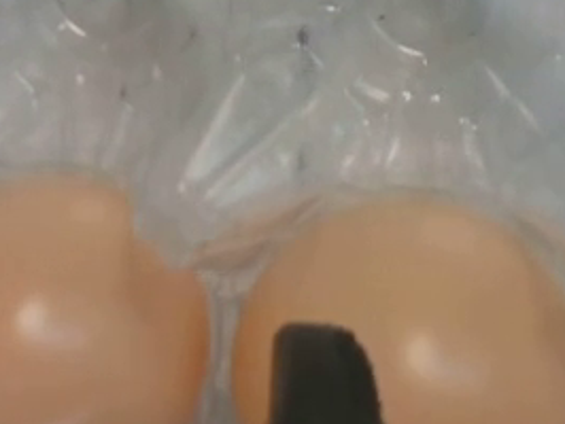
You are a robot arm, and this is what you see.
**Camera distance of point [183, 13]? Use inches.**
Approximately 8.0 in.

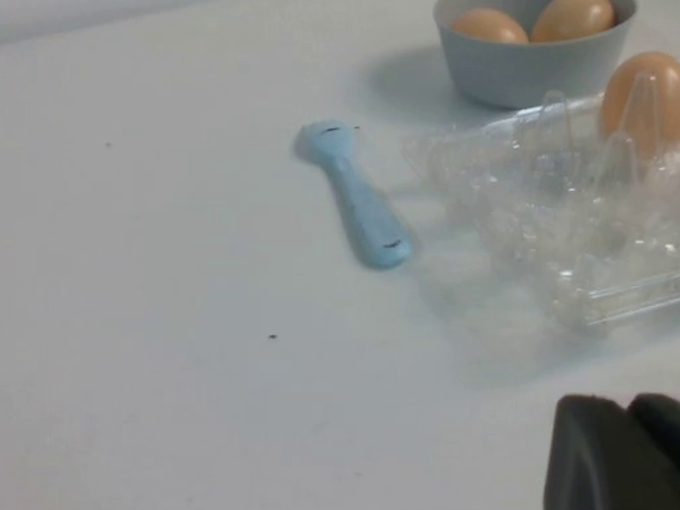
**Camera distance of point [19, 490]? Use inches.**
Approximately 12.1 in.

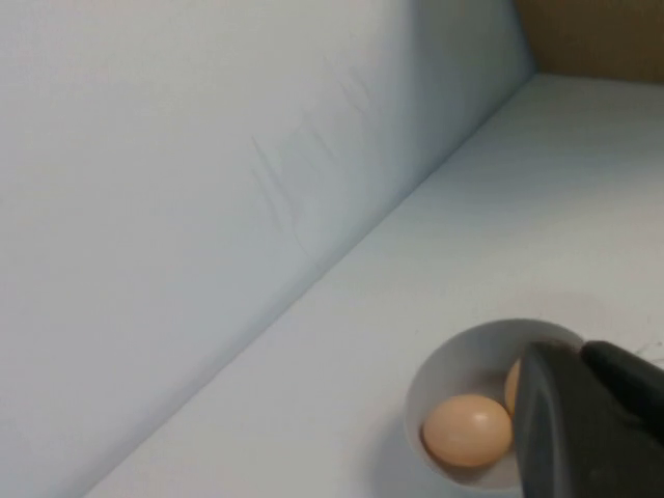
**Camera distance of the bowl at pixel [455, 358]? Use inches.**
Approximately 17.2 in.

